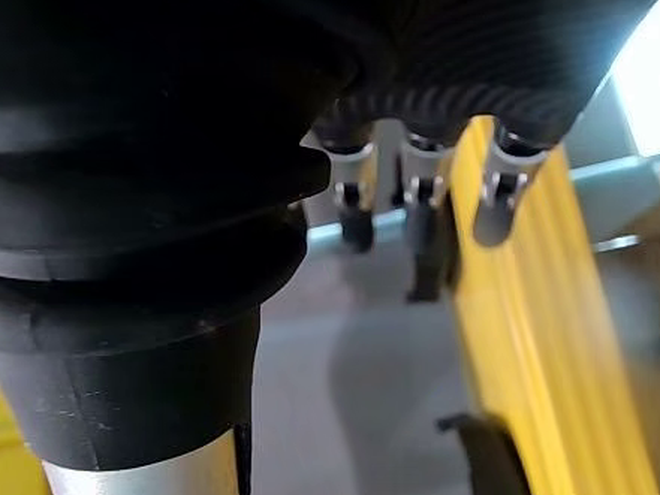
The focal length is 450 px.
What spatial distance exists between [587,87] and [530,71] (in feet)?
0.048

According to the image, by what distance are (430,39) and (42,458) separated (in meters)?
0.101

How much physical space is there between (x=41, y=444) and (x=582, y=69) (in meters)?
0.120

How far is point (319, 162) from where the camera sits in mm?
75

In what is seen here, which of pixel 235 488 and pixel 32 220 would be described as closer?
pixel 32 220

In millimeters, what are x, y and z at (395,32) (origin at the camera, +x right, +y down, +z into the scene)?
(10, -33, 73)

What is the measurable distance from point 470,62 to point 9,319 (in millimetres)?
87

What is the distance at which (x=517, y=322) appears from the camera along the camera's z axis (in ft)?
1.074

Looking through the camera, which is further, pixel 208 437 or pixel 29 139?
pixel 208 437

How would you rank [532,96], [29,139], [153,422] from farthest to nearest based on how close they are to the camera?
[532,96] > [153,422] > [29,139]

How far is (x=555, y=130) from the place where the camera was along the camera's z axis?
0.112 metres

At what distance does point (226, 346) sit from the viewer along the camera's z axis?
2.94 inches

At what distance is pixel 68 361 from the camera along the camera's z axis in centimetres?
6.5

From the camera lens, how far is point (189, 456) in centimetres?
7.9

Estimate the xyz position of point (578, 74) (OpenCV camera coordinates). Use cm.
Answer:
(5.0, -3.4, 9.2)

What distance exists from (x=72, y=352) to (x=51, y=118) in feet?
0.097

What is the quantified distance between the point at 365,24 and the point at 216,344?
2.04 inches

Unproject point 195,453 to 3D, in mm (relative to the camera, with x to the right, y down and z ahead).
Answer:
(-24, 37, 79)

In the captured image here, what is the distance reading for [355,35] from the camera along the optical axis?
66 mm

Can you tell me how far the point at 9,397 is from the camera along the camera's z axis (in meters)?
0.073

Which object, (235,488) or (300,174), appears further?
(235,488)

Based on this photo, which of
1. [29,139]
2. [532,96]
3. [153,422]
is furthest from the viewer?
[532,96]

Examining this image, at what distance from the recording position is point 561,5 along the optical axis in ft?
0.256
